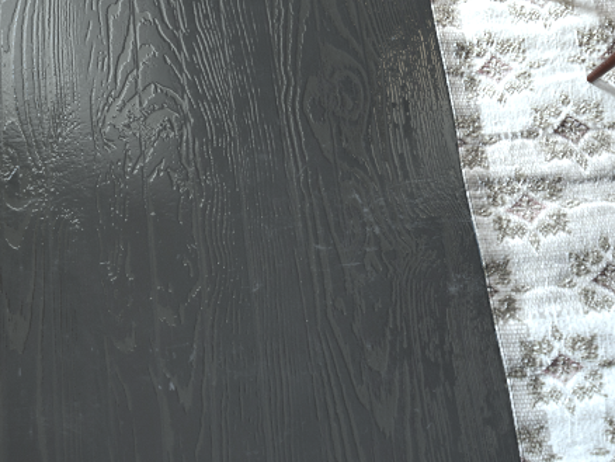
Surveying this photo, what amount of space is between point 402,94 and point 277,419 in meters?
0.59

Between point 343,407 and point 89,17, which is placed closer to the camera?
point 343,407

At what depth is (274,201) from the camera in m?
1.96

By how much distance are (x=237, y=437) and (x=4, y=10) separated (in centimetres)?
88

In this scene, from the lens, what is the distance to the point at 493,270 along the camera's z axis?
1.89m

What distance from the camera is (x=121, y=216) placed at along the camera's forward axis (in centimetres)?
196

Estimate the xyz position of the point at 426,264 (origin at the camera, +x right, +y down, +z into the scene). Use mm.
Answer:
(180, 52, 1906)

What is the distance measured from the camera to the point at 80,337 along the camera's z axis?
1.86 metres

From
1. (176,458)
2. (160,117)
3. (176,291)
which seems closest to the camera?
(176,458)

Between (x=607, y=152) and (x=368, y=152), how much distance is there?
14.6 inches

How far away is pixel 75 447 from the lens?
5.83ft

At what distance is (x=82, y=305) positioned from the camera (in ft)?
6.19

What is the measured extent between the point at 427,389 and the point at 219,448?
31cm

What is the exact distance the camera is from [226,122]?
6.68 feet

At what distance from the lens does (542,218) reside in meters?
1.93

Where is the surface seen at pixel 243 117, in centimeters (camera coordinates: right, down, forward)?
(-10, -18, 204)

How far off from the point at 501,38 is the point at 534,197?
301 millimetres

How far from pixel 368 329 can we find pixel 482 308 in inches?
6.8

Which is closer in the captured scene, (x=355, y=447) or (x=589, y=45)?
(x=355, y=447)

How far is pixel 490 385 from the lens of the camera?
1810 millimetres

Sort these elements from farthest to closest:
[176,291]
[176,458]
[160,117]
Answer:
1. [160,117]
2. [176,291]
3. [176,458]

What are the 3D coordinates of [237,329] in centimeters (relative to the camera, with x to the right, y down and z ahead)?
(-10, 15, 186)
